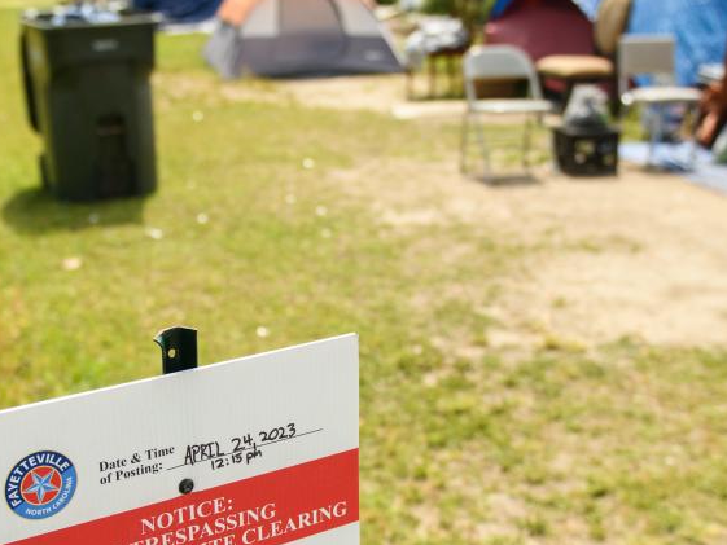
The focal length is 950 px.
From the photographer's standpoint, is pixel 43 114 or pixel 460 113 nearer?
pixel 43 114

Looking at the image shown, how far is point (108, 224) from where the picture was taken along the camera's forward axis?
22.5 ft

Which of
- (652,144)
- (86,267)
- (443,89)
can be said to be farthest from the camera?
(443,89)

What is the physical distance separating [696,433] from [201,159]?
5.88 meters

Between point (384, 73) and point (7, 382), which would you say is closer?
point (7, 382)

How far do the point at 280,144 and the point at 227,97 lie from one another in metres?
2.74

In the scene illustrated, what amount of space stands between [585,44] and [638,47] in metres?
2.24

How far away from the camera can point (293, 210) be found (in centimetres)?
728

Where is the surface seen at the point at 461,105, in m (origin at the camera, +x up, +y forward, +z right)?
(1.94, 11.03, 1.15)

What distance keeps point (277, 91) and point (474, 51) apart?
449cm

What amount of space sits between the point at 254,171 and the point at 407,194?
1.52 meters

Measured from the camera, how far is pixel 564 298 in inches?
218

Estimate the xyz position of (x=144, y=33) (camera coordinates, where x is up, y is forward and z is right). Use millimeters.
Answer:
(1731, 6907, -1581)

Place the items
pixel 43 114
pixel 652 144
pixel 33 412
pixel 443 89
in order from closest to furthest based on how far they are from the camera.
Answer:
pixel 33 412
pixel 43 114
pixel 652 144
pixel 443 89

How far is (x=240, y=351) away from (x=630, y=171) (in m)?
4.98

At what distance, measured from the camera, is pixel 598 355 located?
188 inches

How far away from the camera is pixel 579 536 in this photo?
3.37 m

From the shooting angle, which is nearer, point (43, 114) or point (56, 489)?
point (56, 489)

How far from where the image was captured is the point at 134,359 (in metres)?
4.64

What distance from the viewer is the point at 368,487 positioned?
363 centimetres

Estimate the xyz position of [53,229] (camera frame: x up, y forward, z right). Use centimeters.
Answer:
(30, 670, -218)

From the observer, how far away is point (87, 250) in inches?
248

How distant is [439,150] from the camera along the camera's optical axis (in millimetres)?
9362
